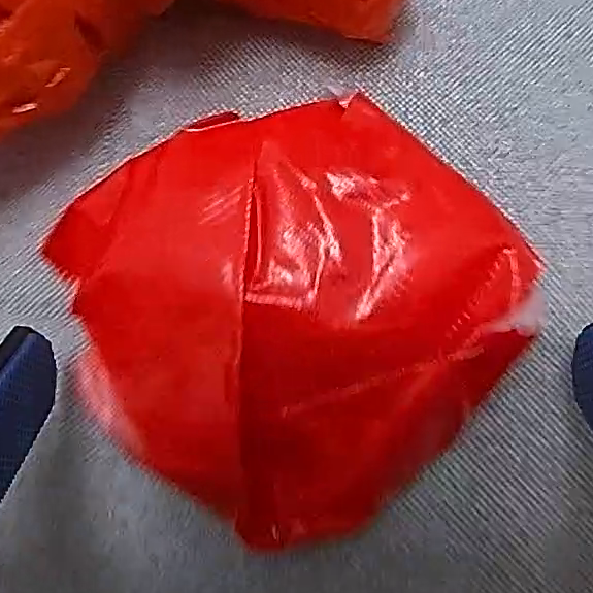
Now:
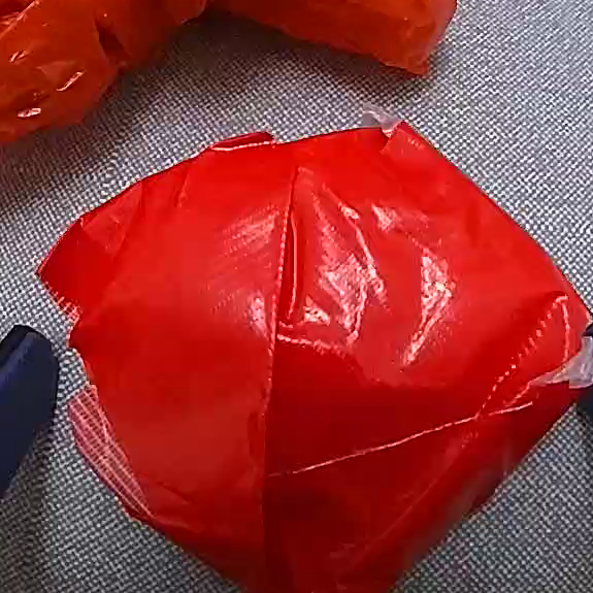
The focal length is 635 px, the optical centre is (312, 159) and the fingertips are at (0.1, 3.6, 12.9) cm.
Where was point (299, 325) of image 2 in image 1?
[263, 286]
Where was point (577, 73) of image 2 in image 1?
[539, 32]
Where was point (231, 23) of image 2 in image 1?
[203, 6]
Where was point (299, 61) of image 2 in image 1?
[269, 37]
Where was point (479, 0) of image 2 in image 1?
out of view
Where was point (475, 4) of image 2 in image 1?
out of view
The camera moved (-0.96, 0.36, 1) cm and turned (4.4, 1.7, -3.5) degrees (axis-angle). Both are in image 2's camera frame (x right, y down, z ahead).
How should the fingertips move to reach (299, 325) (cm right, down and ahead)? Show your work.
Same point in image 1: (263, 286)
Lens distortion: small
Corrected for the turn = (263, 286) rotated by (-4.4, -1.7, 3.5) degrees = (234, 334)
Parallax in x = 234 − 299 = -65 px
Pixels from centre = 234 − 312 = -78 px
Depth = (focal length × move right − pixels from centre × move ahead) ÷ parallax = (635 × (-0.96) − (-78) × 1) ÷ (-65) = (-609.6 − (-78)) ÷ (-65) = -531.6 ÷ (-65) = 8.2 cm
Right of the camera = (x − centre x) × depth ÷ focal length = (299 − 312) × 8.2 ÷ 635 = -0.2 cm
Down from the camera = (y − centre y) × depth ÷ focal length = (325 − 159) × 8.2 ÷ 635 = 2.1 cm
From the fingertips = (right, down, depth) − fingertips = (-0.2, 2.1, 8.2) − (0.1, 3.6, 12.9) = (-0.3, -1.5, -4.7) cm
Between the fingers? no
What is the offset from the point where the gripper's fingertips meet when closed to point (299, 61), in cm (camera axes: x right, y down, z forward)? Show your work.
Same point in image 1: (269, 37)
Lens distortion: small
Corrected for the turn = (269, 37) rotated by (-4.4, -1.7, 3.5) degrees = (257, 84)
Parallax in x = 257 − 299 = -42 px
Pixels from centre = 257 − 312 = -55 px
Depth = (focal length × move right − pixels from centre × move ahead) ÷ parallax = (635 × (-0.96) − (-55) × 1) ÷ (-42) = (-609.6 − (-55)) ÷ (-42) = -554.6 ÷ (-42) = 13.2 cm
Right of the camera = (x − centre x) × depth ÷ focal length = (299 − 312) × 13.2 ÷ 635 = -0.3 cm
Down from the camera = (y − centre y) × depth ÷ focal length = (61 − 159) × 13.2 ÷ 635 = -2.0 cm
From the fingertips = (right, down, depth) − fingertips = (-0.3, -2.0, 13.2) − (0.1, 3.6, 12.9) = (-0.4, -5.6, 0.3) cm
Between the fingers? no
